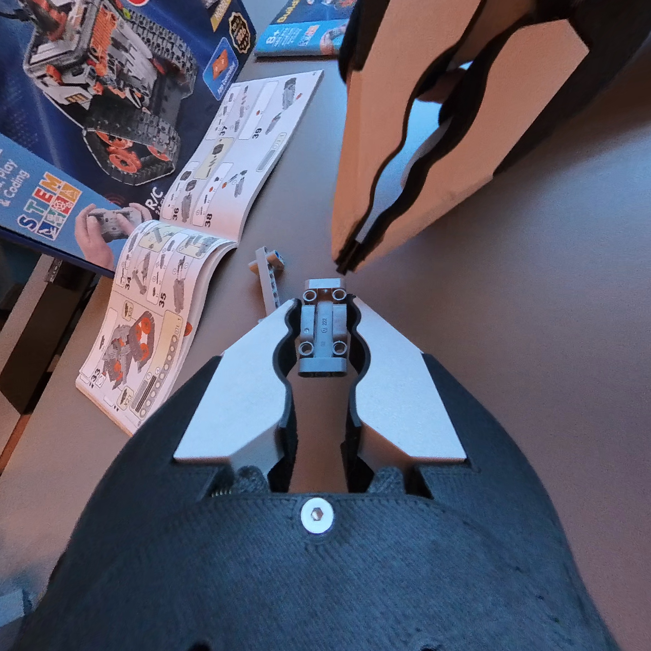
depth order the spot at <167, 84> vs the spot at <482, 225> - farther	the spot at <167, 84>
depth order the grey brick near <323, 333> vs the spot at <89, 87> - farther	the spot at <89, 87>
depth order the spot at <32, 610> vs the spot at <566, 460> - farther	the spot at <32, 610>
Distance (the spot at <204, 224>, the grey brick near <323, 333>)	0.192 metres
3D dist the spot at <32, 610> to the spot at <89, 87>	0.415 metres
